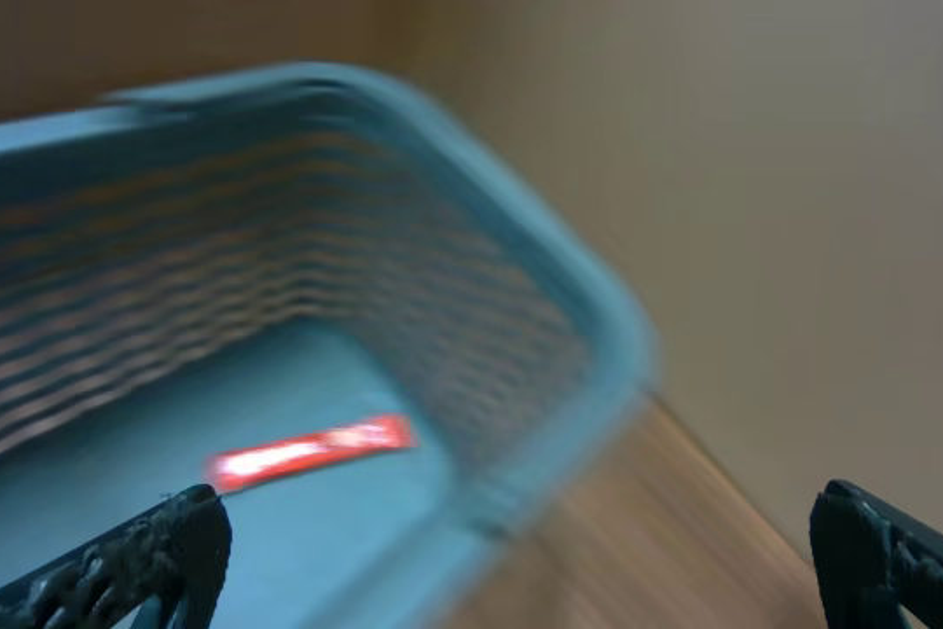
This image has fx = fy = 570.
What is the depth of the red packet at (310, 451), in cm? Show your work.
Real span: about 16.0 cm
Edge pixels: (210, 476), (408, 427)
Span in the image = sqrt((408 - 210)^2 + (476 - 427)^2) = 204 px
Distance = focal length * real span / span in the image = 570 * 16.0 / 204 = 44.7 cm
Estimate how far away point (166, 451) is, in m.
0.433
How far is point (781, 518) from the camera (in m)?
0.634
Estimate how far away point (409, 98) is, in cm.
39.1
